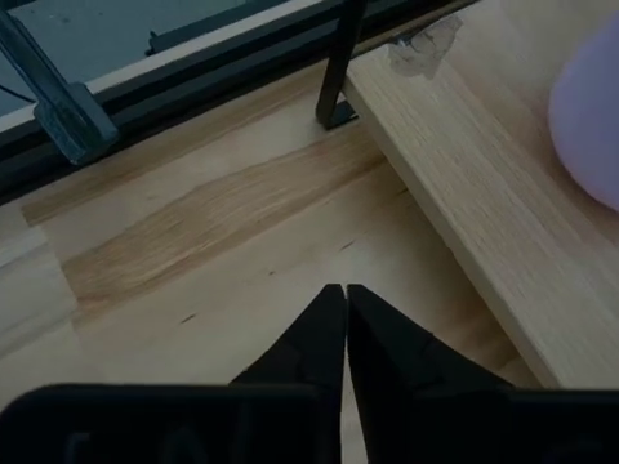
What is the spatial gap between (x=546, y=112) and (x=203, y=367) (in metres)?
0.183

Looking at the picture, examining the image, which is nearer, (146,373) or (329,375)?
(329,375)

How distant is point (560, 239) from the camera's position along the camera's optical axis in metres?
0.164

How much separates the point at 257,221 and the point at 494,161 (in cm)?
10.6

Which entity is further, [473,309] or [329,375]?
[473,309]

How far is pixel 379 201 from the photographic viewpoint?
0.676 feet

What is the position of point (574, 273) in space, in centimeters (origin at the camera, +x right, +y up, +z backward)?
(10.3, -1.6, -16.1)

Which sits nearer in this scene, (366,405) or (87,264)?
(366,405)

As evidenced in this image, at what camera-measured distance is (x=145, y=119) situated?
189 millimetres

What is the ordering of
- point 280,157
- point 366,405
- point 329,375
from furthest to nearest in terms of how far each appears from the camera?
point 280,157 → point 366,405 → point 329,375

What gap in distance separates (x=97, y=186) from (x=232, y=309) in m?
0.085

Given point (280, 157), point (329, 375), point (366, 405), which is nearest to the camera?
point (329, 375)

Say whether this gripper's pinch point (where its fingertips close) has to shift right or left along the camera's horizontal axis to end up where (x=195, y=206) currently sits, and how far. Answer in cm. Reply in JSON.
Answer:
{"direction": "left", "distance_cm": 6.4}

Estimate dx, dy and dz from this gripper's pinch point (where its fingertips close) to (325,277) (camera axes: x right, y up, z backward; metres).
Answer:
(-0.003, -0.001, -0.083)

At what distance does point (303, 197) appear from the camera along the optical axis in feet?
0.663

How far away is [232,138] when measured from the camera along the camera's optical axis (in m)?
0.206

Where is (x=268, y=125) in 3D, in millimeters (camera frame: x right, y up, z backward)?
(-20, 53, -210)

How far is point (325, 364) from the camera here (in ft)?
0.209

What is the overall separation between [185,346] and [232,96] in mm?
122

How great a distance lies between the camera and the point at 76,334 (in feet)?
0.569

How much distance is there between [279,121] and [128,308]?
0.113m

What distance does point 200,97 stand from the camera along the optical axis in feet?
0.647

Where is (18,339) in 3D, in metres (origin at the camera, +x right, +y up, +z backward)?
(-0.120, -0.044, -0.171)

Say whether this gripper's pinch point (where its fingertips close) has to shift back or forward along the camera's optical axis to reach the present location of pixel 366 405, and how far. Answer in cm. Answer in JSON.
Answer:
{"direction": "back", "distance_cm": 2.8}

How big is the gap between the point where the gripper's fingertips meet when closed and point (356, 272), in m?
0.086

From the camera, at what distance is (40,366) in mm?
169

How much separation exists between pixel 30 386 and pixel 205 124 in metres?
0.136
